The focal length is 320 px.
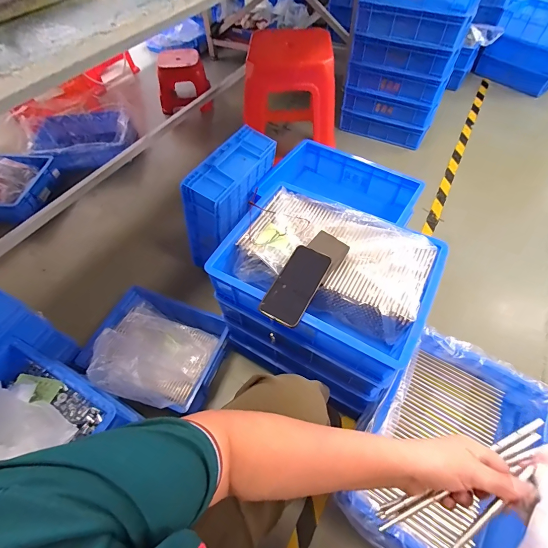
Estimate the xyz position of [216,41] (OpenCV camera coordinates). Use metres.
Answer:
(-0.359, -1.447, 1.966)

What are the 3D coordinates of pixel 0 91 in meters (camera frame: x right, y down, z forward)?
(-0.324, -0.216, 0.374)

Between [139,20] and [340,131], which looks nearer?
[139,20]

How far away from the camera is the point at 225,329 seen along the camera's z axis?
843 mm

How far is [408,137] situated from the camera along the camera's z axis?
4.660 ft

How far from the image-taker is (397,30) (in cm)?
118.1

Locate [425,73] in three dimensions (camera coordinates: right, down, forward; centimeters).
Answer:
(59.4, -78.5, 123.5)

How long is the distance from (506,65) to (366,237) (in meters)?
1.767

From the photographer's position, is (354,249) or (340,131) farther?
(340,131)

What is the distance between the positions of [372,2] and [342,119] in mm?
444

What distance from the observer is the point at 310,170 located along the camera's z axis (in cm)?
106.1

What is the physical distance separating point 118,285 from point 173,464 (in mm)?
1129

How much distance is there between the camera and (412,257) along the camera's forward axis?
63.3 centimetres

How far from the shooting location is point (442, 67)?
3.917 ft

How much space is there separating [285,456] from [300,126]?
1.585 metres

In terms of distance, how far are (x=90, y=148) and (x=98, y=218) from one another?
1.254 ft

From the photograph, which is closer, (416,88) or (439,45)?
(439,45)

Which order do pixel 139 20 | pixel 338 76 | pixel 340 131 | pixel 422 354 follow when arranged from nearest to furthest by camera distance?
pixel 139 20 < pixel 422 354 < pixel 340 131 < pixel 338 76

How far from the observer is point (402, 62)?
124.9 cm

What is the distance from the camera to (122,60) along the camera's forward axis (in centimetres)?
183.8

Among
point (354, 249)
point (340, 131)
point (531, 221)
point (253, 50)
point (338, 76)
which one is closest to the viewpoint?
point (354, 249)

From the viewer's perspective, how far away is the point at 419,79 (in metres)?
1.263

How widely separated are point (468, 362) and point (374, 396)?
246mm
